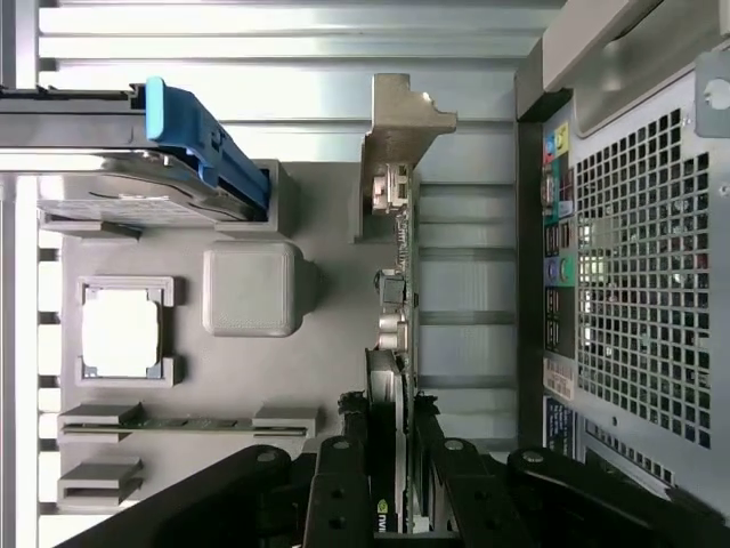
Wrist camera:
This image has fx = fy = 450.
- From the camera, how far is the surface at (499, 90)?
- That's 27.8 centimeters.
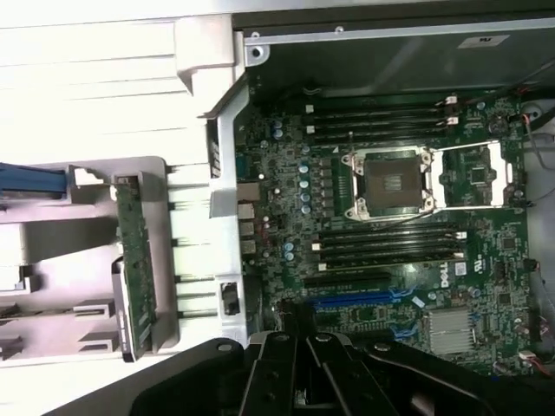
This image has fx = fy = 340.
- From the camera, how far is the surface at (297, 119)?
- That's 34.8 centimeters.
